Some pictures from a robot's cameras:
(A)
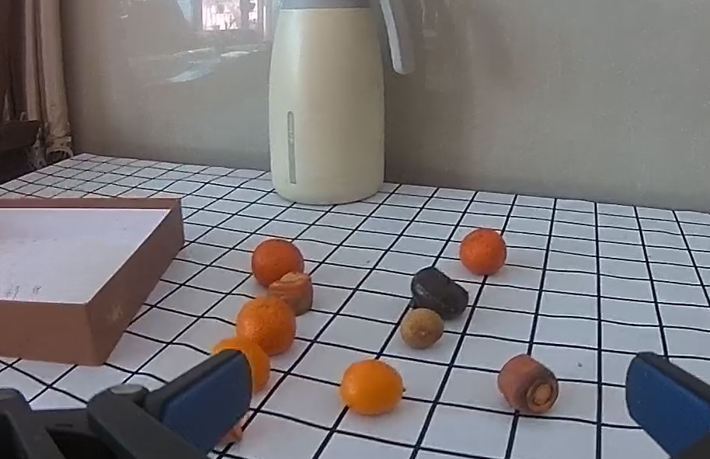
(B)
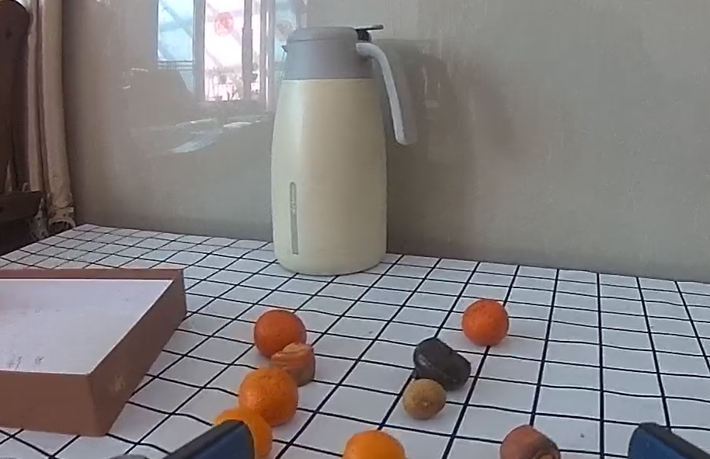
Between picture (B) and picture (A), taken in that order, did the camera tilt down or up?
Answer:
Down.
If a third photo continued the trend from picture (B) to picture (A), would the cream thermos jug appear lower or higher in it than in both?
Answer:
Higher.
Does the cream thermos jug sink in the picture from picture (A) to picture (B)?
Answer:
Yes.
